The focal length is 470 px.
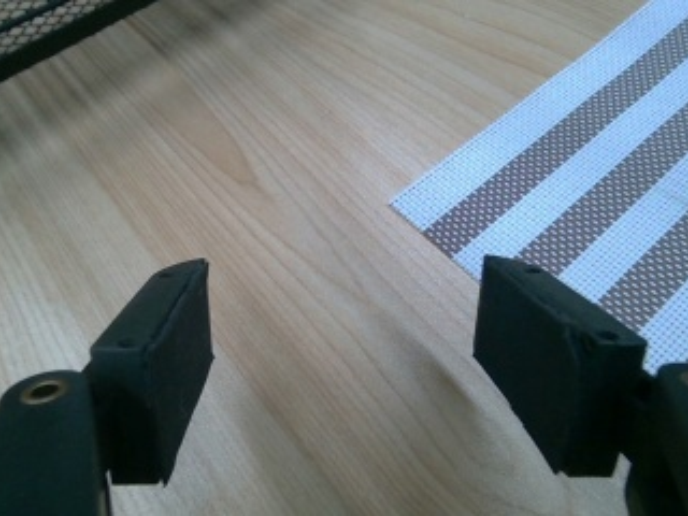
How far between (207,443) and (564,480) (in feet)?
0.266

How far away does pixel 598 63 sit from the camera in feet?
0.567

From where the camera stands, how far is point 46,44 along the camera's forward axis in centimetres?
13.7

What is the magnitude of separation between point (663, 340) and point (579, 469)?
6.5cm

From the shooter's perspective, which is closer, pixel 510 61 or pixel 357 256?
pixel 357 256

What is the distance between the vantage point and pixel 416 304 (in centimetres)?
12.7

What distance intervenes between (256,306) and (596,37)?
6.29 inches

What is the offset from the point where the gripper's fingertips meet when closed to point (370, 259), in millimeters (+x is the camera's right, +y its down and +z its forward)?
(8, -8, 21)

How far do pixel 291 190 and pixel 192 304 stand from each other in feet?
0.229

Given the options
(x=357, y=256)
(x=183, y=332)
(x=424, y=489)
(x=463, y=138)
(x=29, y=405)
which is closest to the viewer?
(x=29, y=405)

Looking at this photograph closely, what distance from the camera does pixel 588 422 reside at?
7.2 centimetres

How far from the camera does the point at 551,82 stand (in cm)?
16.8

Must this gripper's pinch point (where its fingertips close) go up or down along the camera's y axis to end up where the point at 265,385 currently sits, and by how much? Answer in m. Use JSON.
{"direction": "down", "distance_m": 0.023}

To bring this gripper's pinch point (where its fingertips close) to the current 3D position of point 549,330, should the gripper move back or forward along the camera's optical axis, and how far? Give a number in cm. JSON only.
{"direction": "back", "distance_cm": 3.7}

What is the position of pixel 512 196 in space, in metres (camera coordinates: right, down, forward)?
(0.050, -0.018, 0.144)

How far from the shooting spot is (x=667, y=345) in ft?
0.398

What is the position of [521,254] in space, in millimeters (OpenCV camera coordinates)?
(49, -1, 134)

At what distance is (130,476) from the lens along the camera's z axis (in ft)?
0.221

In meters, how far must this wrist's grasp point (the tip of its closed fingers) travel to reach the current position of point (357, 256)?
0.023

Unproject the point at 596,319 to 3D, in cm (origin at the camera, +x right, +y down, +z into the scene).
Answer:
(3.8, 0.9, 7.3)

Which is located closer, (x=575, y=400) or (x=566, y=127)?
(x=575, y=400)

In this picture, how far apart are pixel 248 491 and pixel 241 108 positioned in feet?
0.405

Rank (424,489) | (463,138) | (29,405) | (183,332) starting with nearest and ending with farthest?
(29,405) < (183,332) < (424,489) < (463,138)

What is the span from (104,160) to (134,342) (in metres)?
0.113

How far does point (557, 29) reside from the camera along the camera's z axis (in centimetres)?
18.3

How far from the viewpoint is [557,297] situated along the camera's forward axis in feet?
0.261

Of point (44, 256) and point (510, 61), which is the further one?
point (510, 61)
